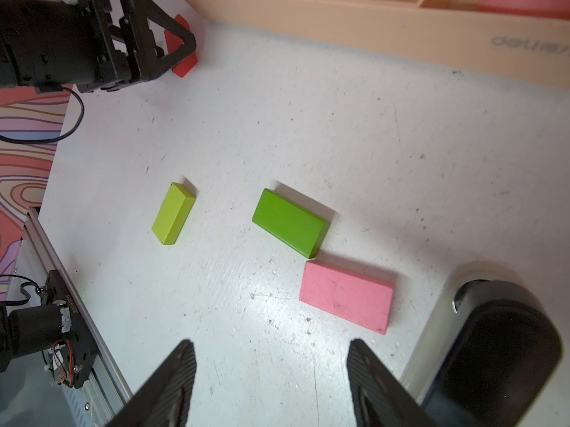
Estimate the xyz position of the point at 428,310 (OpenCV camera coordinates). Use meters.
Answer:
(0.090, 0.057, 0.160)

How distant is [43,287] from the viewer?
1.320 ft

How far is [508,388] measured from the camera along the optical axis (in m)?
0.097

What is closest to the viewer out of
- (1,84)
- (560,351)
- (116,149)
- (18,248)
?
(560,351)

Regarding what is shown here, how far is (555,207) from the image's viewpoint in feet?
0.451

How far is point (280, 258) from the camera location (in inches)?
8.41

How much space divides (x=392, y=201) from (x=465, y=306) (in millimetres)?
79

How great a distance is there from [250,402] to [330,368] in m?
0.084

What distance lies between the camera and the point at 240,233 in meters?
0.236

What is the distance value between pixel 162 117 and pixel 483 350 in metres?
0.353

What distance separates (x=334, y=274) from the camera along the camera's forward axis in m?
0.175

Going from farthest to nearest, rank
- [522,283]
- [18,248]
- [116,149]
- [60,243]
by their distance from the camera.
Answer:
[18,248] → [60,243] → [116,149] → [522,283]

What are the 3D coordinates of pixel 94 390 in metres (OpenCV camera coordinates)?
(-0.257, 0.222, 0.322)

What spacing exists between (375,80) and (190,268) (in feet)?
0.783

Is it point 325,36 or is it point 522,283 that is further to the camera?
point 325,36

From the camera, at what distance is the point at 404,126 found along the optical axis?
175 mm

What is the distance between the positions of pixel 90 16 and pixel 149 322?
28.8 cm

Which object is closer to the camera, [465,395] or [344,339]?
[465,395]

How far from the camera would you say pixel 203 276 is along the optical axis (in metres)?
0.253

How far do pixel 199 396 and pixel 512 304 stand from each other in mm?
266

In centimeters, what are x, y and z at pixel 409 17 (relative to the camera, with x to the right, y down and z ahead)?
(6.6, -9.7, 13.4)

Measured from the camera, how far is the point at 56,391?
367 millimetres

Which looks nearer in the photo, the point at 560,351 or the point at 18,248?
the point at 560,351
